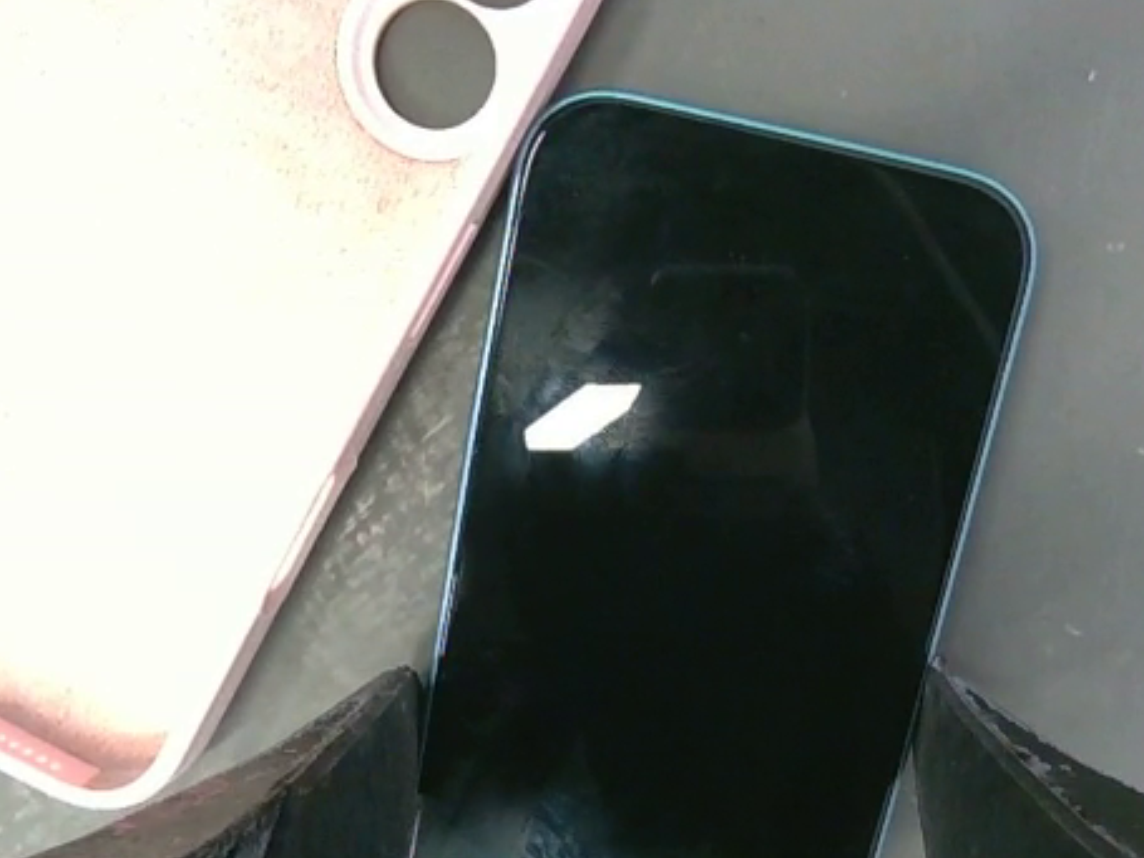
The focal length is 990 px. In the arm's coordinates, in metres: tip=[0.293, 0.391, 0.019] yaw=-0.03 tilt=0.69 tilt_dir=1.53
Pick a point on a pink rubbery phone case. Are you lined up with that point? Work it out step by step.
Pink rubbery phone case: at (182, 242)
Spot straight below the gripper: (673, 693)
Error right in the image ≈ -0.069 m
Error up in the image ≈ 0.064 m
Image right, in the arm's axes = (cos(yaw), sin(yaw)) = (cos(-0.03), sin(-0.03)) = (1.000, -0.030)
Image up, in the arm's axes = (-sin(yaw), cos(yaw)) = (0.030, 1.000)
Move = error right * image right + error up * image up = -0.069 * (1.000, -0.030) + 0.064 * (0.030, 1.000) = (-0.067, 0.066) m
Target = tip + move = (0.293, 0.391) + (-0.067, 0.066) = (0.226, 0.457) m
Distance to move = sqrt((-0.067)^2 + 0.066^2) = 0.094 m
Lined up (within 0.02 m)? 0.094 >= 0.02, so no
